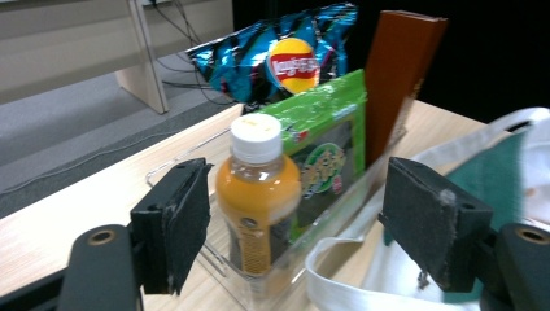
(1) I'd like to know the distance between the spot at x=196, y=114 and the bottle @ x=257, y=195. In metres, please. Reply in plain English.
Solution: The straight-line distance between the spot at x=196, y=114 and the bottle @ x=257, y=195 is 1.602m.
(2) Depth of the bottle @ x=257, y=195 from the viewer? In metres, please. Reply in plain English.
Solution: In this image, the depth of the bottle @ x=257, y=195 is roughly 0.173m.
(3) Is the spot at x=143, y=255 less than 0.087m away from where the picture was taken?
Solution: yes
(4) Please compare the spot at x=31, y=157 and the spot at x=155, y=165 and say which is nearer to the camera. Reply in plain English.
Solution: Depth-wise, of the spot at x=31, y=157 and the spot at x=155, y=165, the nearer is the spot at x=155, y=165.
